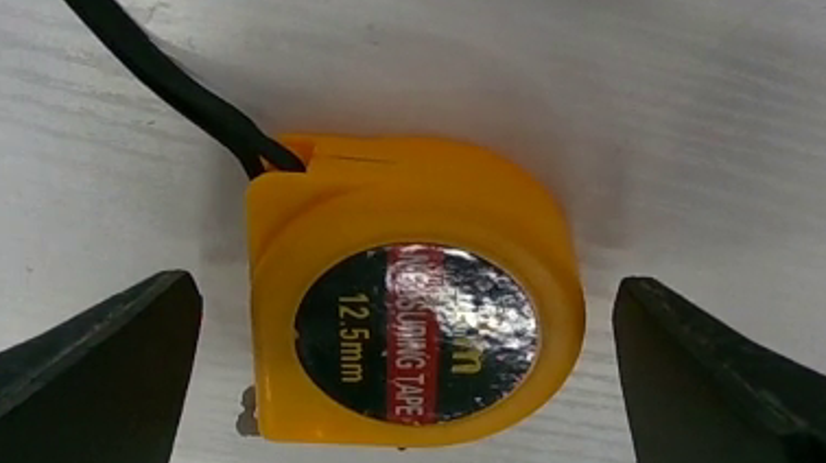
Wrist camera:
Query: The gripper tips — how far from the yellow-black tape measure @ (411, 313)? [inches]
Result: 0.5in
